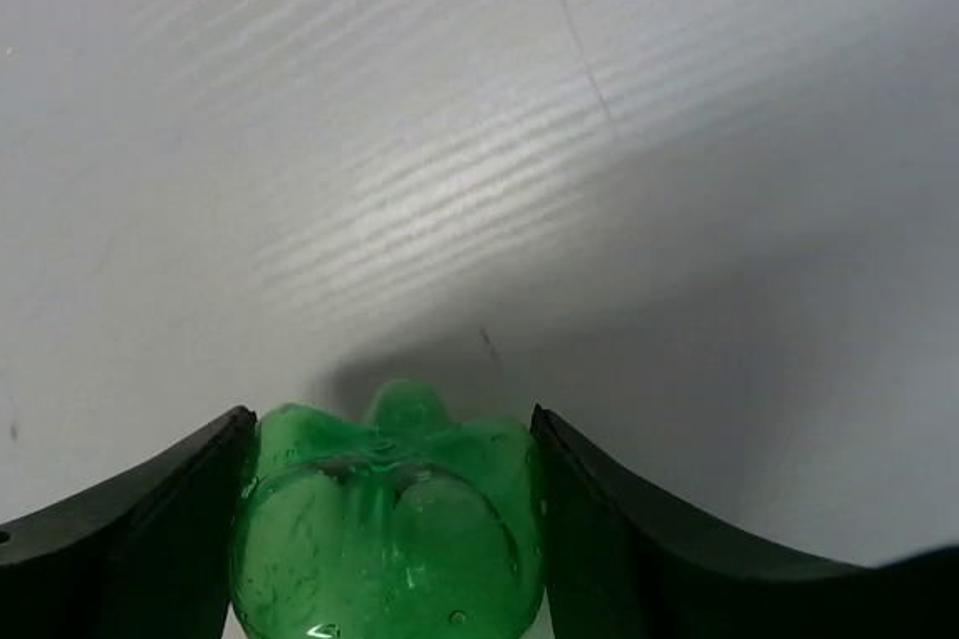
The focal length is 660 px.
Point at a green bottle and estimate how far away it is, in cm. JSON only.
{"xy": [386, 576], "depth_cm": 10.8}
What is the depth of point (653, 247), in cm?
14.6
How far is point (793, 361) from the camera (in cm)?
14.4
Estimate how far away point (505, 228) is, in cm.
15.3
